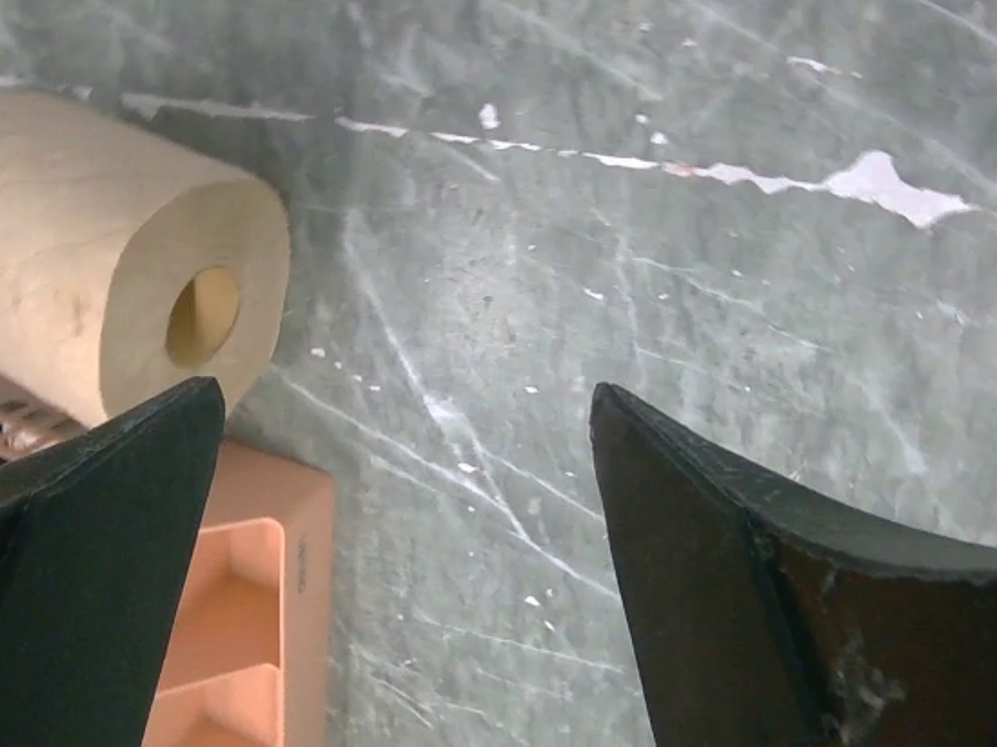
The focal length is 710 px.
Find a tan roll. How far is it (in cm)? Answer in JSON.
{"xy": [102, 264], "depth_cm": 21.9}
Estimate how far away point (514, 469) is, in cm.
29.5
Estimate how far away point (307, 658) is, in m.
0.35
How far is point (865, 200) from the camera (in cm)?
21.8
